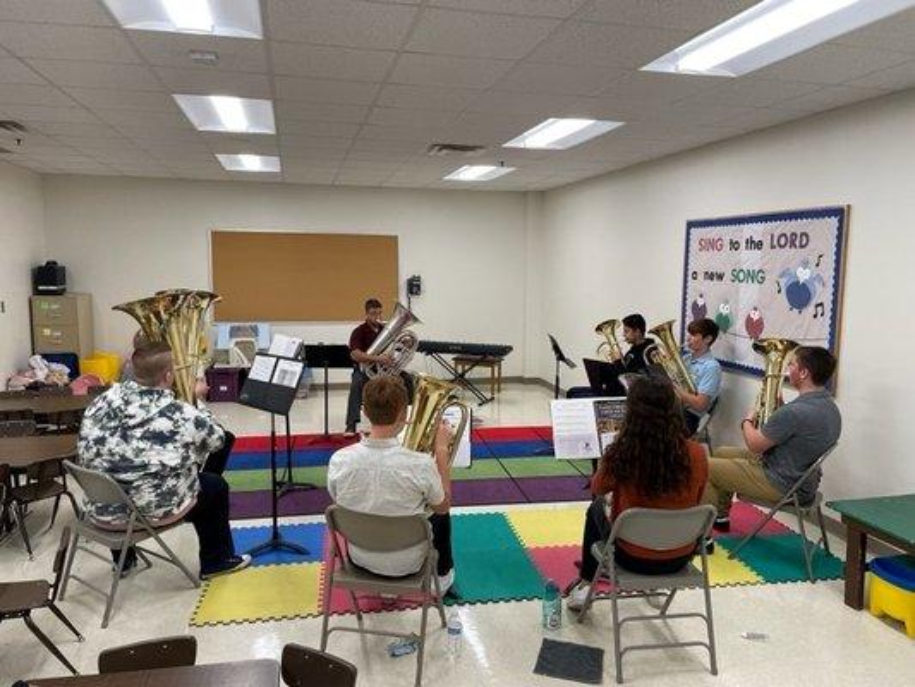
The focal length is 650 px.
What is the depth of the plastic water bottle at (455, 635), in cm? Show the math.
Edge pixels: (452, 611), (455, 659)
Physical size ~ 23.4 cm
Apparent size = sqrt((455 - 452)**2 + (659 - 611)**2) = 48 px
Distance from the camera = focal length * physical size / apparent size = 650 * 23.4 / 48 = 316.9 cm
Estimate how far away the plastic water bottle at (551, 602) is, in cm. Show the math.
Edge pixels: (552, 581), (551, 631)
Physical size ~ 25.5 cm
Apparent size = sqrt((552 - 551)**2 + (631 - 581)**2) = 50 px
Distance from the camera = focal length * physical size / apparent size = 650 * 25.5 / 50 = 331.5 cm
